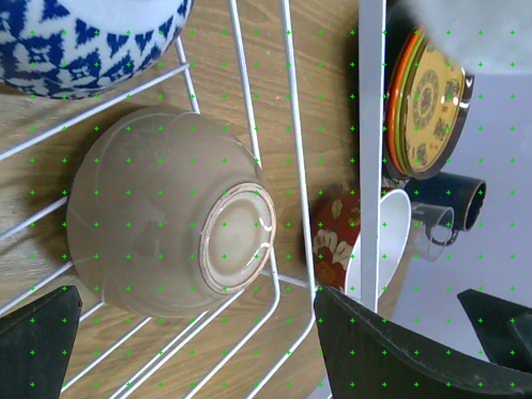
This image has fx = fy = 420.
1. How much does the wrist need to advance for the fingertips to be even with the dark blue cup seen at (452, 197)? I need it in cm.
Roughly 26.6 cm.
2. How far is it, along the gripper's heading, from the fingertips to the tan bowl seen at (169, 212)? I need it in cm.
About 4.1 cm along the axis.
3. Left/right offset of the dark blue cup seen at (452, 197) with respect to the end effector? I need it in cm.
28.0 cm to the right or so.
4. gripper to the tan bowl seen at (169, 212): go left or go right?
Left for the tan bowl seen at (169, 212).
